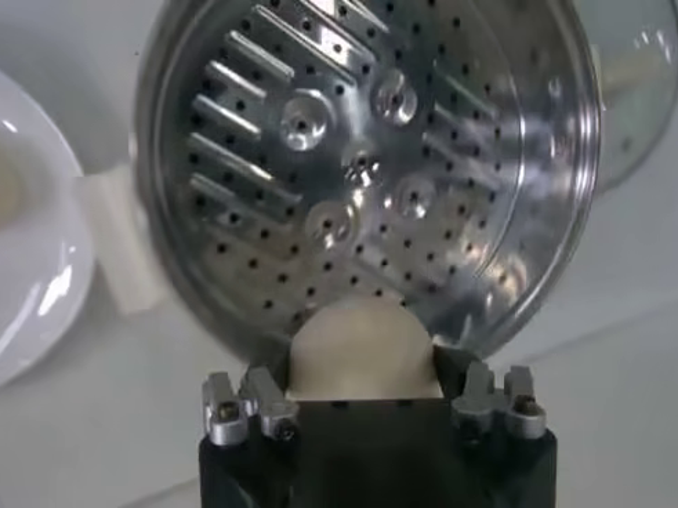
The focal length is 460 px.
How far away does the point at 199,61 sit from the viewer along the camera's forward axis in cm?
29.4

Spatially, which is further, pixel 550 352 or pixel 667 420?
pixel 550 352

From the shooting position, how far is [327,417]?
0.161 meters

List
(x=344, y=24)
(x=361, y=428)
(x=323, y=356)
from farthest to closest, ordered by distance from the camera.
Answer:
(x=344, y=24), (x=323, y=356), (x=361, y=428)

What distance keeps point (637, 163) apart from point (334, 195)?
1.600 feet

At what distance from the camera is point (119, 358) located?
46.2cm

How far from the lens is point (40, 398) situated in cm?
44.9

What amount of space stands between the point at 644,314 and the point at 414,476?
2.297 ft

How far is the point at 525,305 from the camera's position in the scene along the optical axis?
0.321 m

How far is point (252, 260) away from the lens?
1.103ft

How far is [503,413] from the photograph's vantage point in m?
0.158

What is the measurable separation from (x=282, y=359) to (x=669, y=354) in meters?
0.620

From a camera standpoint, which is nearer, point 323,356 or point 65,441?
point 323,356

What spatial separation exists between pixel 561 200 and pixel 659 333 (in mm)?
460

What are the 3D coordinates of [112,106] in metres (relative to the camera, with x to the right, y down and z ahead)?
(-0.204, -0.133, 0.417)

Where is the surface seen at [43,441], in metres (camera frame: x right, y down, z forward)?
(-0.296, 0.188, 0.457)

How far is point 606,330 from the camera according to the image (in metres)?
0.654

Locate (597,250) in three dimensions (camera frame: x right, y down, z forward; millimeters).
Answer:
(359, -5, 618)

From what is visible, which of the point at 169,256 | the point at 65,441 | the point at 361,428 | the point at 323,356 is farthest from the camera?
the point at 65,441

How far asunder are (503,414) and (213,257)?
0.227 metres

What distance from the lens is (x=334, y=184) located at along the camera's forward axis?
33.9 centimetres

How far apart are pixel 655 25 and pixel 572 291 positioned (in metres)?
0.355
